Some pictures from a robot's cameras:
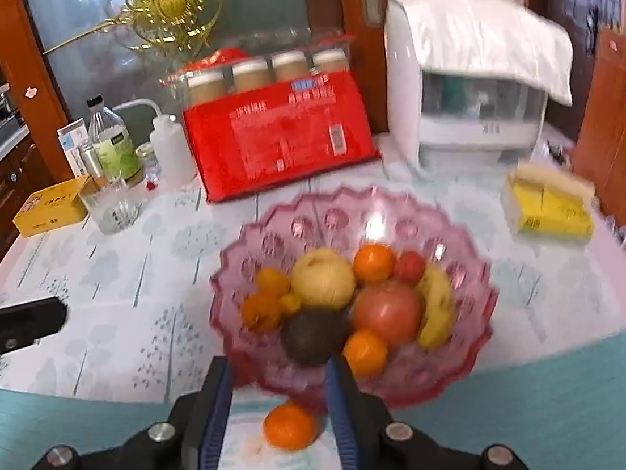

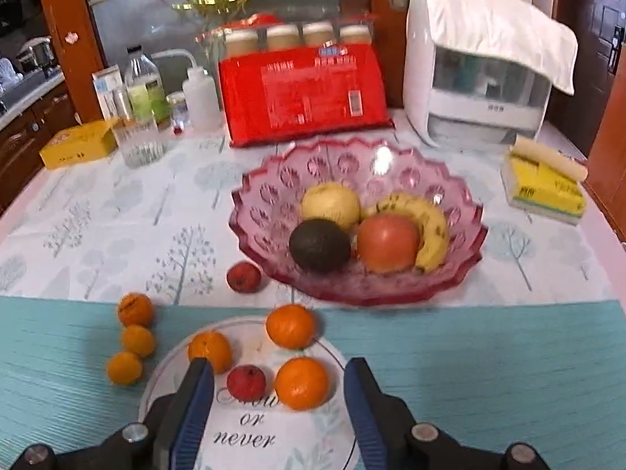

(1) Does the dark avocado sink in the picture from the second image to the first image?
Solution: yes
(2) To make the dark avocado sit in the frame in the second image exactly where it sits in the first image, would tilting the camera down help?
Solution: no
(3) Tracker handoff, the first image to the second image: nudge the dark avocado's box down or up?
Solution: up
